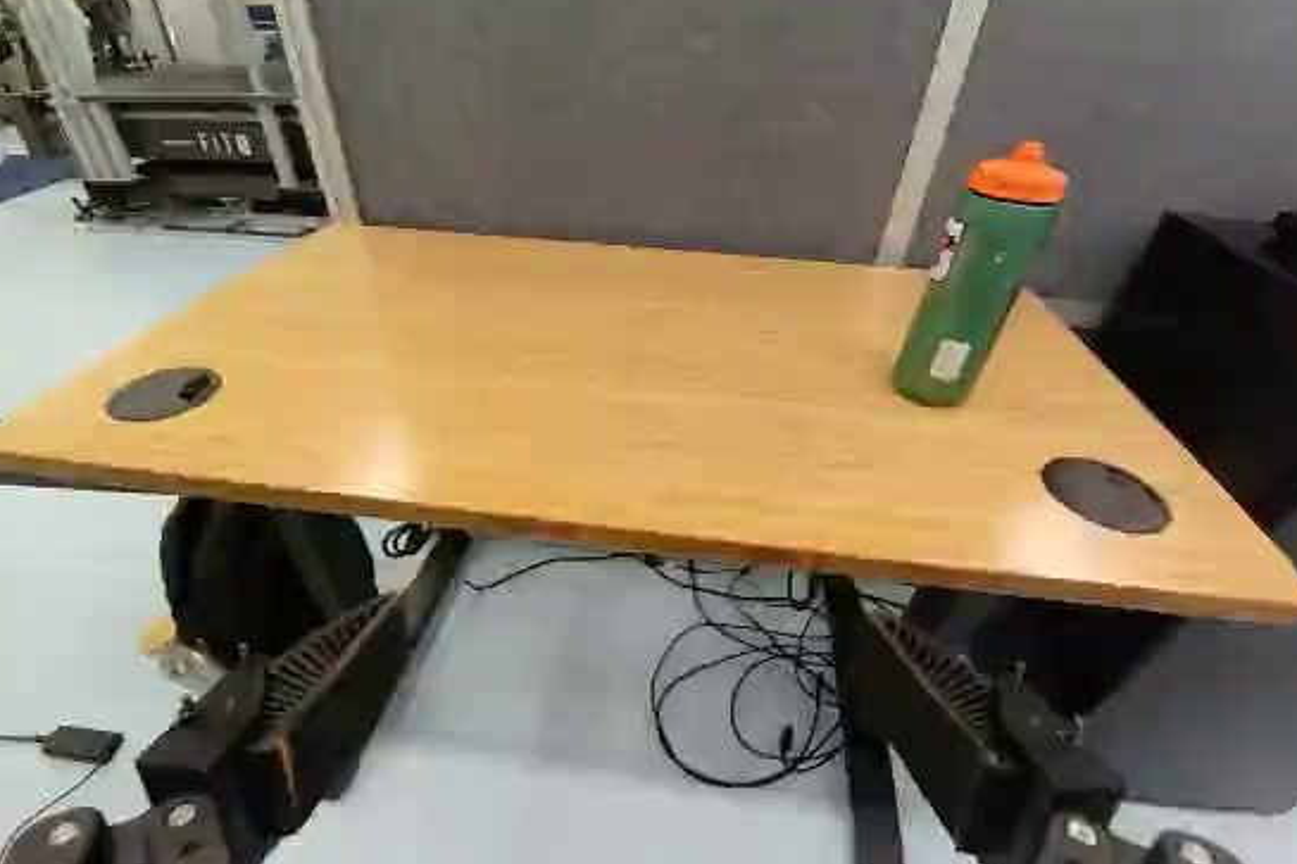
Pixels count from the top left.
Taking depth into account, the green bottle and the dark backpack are 37in apart.
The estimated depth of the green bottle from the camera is 18in.
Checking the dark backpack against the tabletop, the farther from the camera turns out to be the dark backpack.
